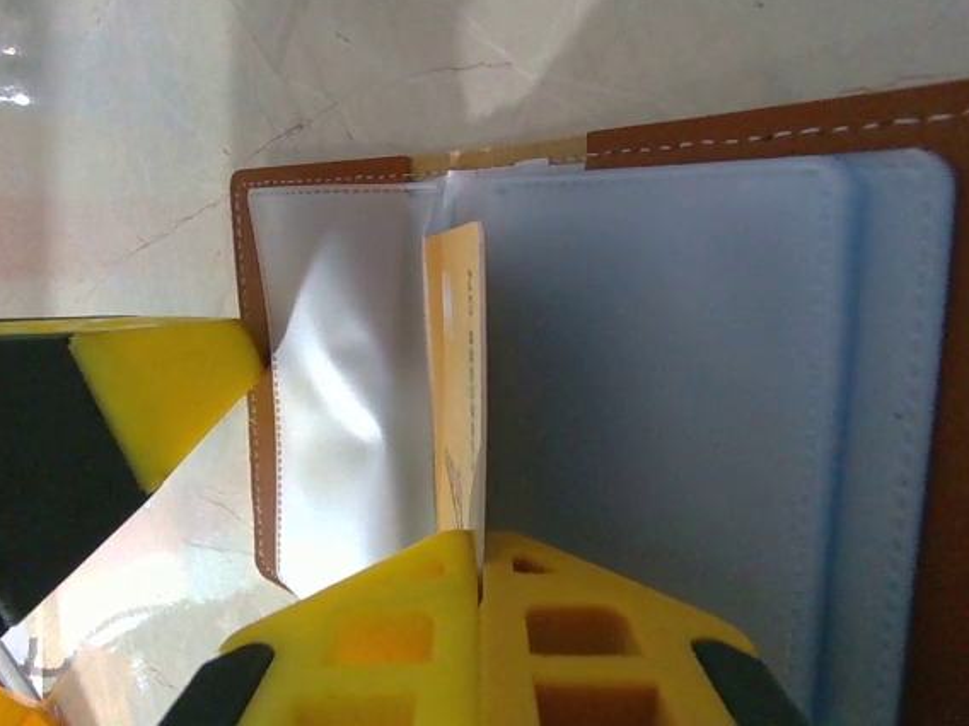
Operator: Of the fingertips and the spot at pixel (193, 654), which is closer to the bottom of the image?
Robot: The spot at pixel (193, 654).
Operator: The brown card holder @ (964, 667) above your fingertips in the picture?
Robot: No.
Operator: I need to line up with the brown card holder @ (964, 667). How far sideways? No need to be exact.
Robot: 5cm right.
